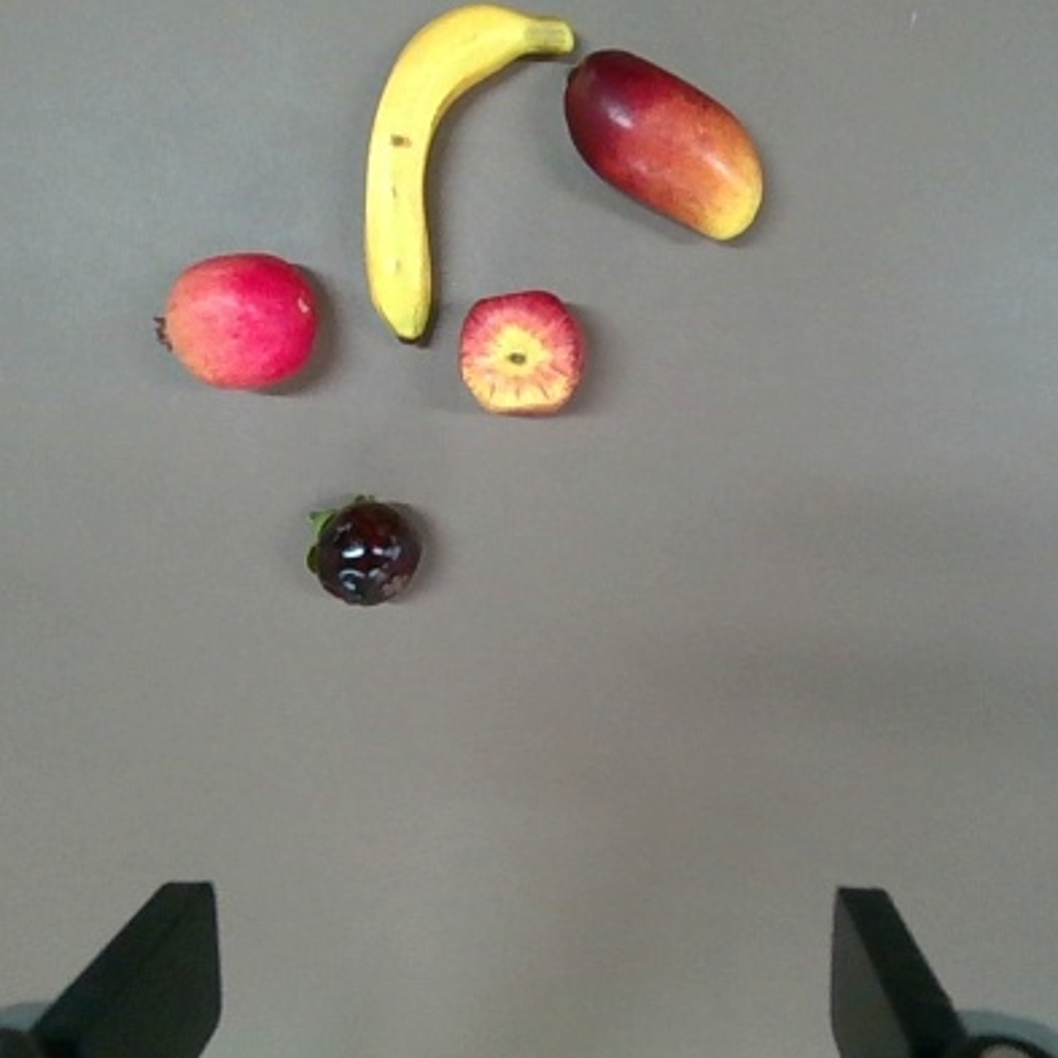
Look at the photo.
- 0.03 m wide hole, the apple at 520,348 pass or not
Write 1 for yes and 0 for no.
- 0
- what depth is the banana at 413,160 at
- 0.559 m
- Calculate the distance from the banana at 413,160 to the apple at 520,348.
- 0.119 m
